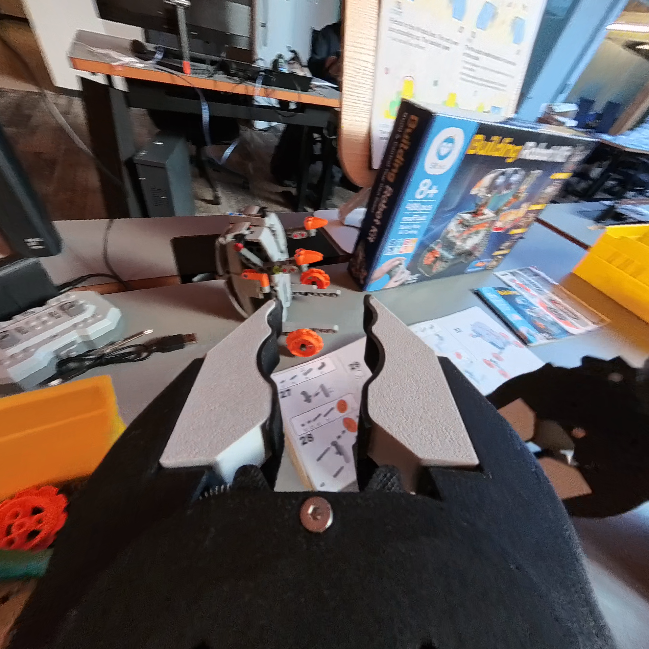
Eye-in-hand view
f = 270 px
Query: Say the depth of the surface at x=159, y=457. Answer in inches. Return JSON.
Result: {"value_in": 2.5}
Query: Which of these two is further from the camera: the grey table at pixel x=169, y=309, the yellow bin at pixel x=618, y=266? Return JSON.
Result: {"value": "yellow bin"}
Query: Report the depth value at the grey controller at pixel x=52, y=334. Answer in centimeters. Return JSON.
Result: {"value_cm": 23.7}
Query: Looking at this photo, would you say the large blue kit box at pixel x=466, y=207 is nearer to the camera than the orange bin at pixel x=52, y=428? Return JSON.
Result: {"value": false}
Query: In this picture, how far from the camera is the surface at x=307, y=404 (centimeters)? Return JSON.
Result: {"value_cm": 27.1}
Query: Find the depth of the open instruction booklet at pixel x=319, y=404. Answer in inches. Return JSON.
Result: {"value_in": 10.8}
